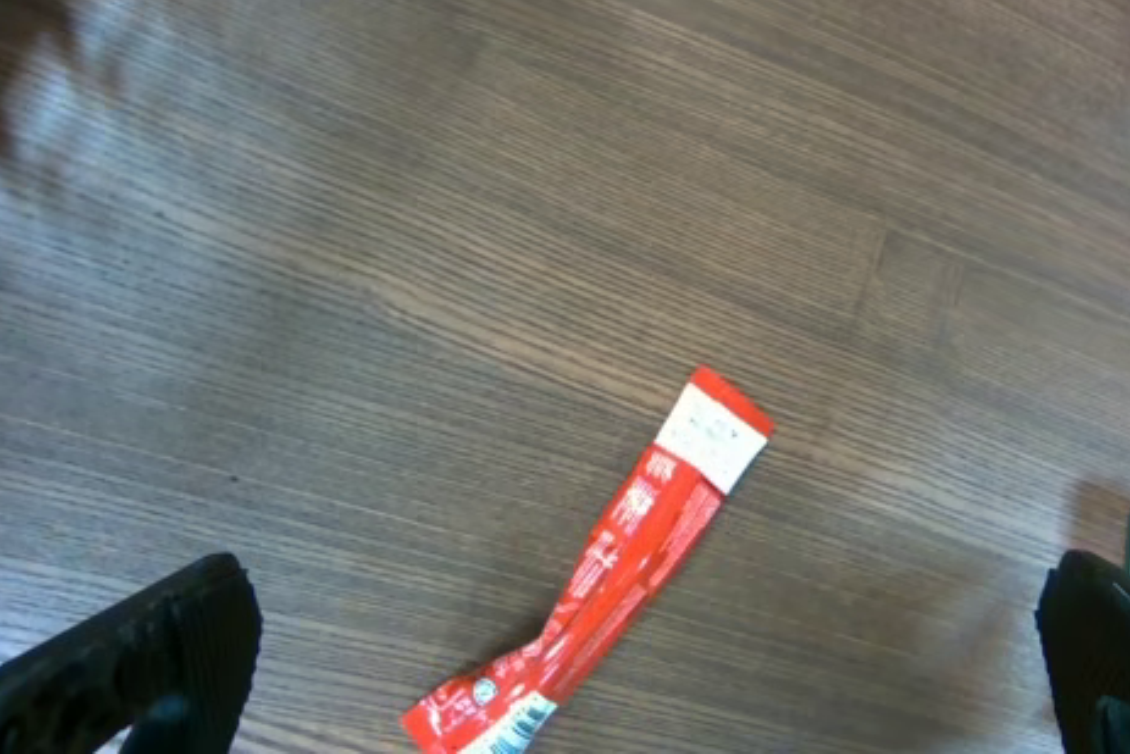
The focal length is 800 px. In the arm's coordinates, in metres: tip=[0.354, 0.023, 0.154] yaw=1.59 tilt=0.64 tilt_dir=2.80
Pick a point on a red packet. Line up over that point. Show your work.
Red packet: at (486, 708)
Where the gripper would land: (514, 489)
Error right in the picture ≈ -0.007 m
Error up in the picture ≈ -0.064 m
Picture right, in the arm's axes = (cos(yaw), sin(yaw)) = (cos(1.59), sin(1.59)) = (-0.019, 1.000)
Picture up, in the arm's axes = (-sin(yaw), cos(yaw)) = (-1.000, -0.019)
Move = error right × picture right + error up × picture up = -0.007 × (-0.019, 1.000) + (-0.064) × (-1.000, -0.019) = (0.064, -0.006) m
Target = tip + move = (0.354, 0.023) + (0.064, -0.006) = (0.418, 0.017) m
Length of the move = √(0.064² + (-0.006)²) = 0.064 m
Lined up already (within 0.02 m)? 0.064 ≥ 0.02, so no
